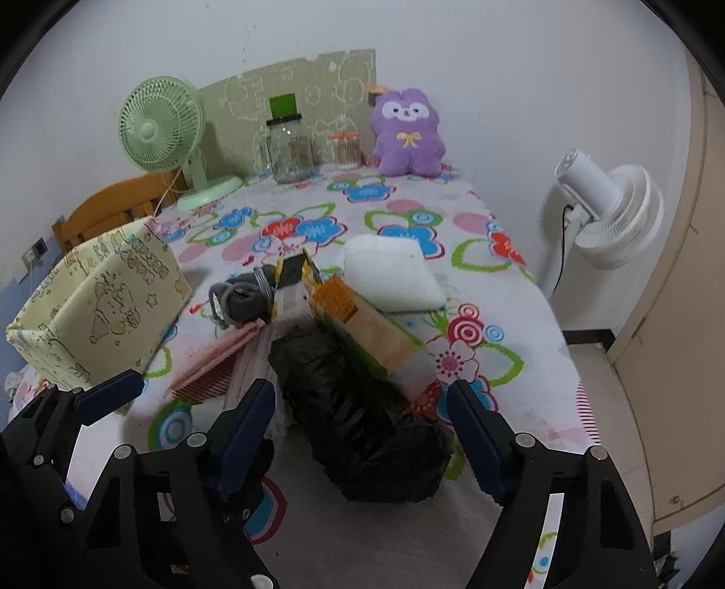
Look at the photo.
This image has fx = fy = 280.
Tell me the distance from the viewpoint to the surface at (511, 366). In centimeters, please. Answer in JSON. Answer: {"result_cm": 16.5}
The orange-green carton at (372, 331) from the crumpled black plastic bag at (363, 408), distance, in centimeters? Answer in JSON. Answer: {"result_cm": 3.6}
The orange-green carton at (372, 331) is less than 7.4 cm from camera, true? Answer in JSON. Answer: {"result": false}
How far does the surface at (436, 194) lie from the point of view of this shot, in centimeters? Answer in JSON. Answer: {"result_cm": 39.1}
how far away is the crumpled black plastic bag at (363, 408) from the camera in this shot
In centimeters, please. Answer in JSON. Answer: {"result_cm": 11.8}
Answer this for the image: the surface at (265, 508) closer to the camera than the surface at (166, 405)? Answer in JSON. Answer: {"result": true}
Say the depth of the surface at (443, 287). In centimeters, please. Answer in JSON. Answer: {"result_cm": 22.9}
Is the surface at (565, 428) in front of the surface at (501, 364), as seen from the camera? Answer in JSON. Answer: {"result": true}
